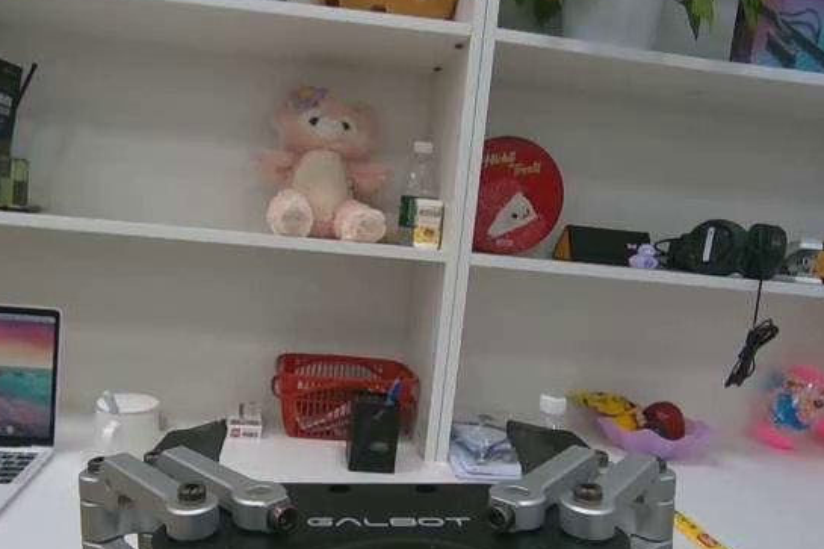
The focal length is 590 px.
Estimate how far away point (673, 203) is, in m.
1.21
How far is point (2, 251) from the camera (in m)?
1.11
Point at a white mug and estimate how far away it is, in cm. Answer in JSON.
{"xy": [126, 416], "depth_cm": 80.3}
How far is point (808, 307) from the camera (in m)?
1.26
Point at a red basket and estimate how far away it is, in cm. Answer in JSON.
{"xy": [313, 386], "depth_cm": 100.2}
